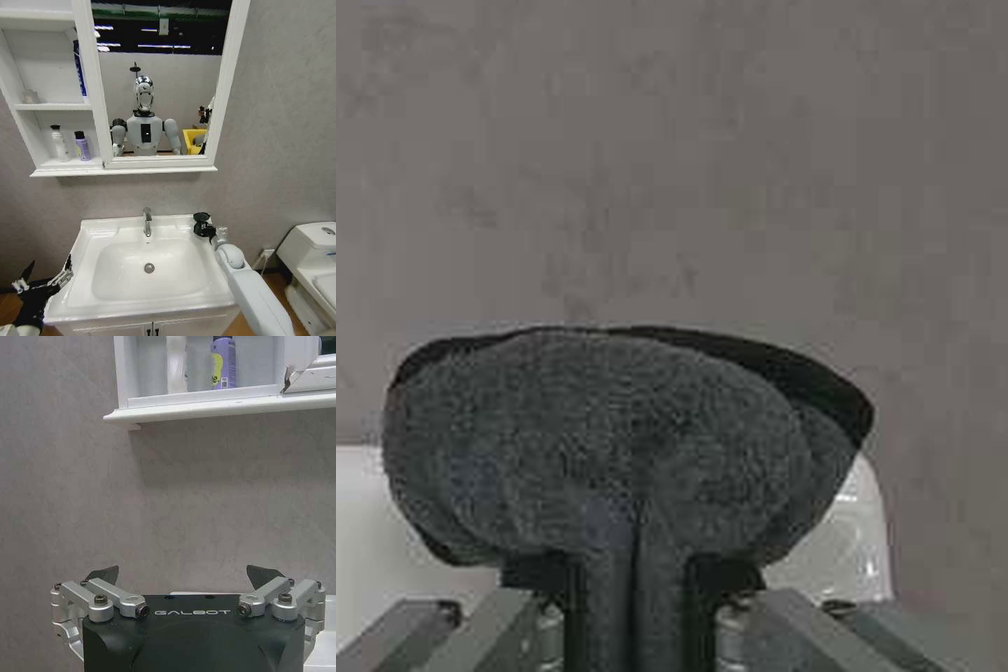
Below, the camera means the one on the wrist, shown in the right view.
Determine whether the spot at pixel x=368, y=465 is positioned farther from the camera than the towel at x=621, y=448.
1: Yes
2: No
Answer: 1
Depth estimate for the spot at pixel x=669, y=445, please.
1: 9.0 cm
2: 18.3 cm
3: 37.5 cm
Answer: 2
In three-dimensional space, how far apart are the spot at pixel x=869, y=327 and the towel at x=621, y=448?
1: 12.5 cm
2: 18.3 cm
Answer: 1
